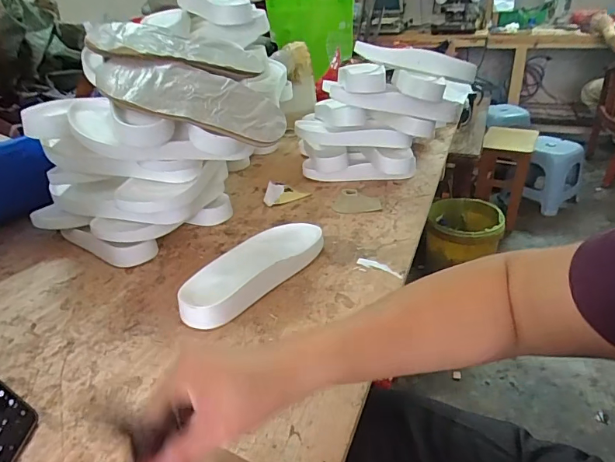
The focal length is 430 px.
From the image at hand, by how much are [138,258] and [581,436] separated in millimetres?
1237

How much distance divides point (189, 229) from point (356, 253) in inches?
11.56

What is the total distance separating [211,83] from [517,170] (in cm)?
190.1

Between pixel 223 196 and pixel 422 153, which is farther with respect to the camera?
pixel 422 153

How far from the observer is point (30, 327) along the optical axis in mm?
541

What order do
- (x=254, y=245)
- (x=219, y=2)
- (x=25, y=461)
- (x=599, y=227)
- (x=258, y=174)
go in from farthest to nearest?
(x=599, y=227)
(x=258, y=174)
(x=219, y=2)
(x=254, y=245)
(x=25, y=461)

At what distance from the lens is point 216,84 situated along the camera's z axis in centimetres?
60.2

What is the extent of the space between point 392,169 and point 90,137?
522 mm

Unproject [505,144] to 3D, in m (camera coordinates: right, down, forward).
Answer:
(0.894, -0.390, 1.954)

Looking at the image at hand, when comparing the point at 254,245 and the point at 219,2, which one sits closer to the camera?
the point at 254,245

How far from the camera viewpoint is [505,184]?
6.951 feet

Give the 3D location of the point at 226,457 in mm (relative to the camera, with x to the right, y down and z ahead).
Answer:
(-64, 179, 343)

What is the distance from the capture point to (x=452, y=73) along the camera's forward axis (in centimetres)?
83.7

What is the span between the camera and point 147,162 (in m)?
0.59

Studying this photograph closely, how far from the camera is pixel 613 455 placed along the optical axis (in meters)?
1.13

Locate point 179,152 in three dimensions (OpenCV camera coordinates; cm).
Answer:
(-17.0, -10.4, 57.6)

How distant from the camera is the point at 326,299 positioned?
0.56 m

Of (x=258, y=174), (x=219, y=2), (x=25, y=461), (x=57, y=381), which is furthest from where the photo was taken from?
(x=258, y=174)

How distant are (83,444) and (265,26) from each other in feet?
2.35

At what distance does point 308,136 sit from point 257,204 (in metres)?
0.17

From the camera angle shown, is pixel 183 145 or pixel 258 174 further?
pixel 258 174

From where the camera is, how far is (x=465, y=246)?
1.57 metres

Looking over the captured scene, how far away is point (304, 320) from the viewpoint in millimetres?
531
